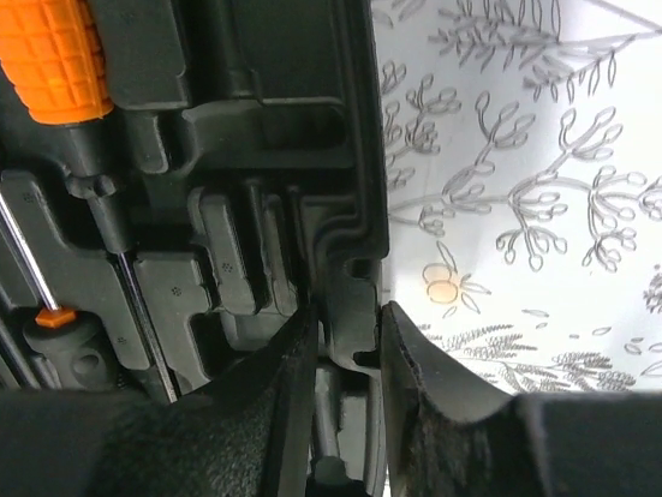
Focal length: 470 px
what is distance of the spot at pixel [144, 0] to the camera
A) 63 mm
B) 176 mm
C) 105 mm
C)
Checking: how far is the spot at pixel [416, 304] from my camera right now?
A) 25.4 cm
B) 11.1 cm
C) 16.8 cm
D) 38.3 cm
C)
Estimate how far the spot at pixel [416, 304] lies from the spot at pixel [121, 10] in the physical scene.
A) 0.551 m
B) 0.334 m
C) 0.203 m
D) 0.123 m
D)
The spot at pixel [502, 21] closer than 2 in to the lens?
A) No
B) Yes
A)
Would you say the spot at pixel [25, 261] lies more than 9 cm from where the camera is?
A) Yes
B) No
A)
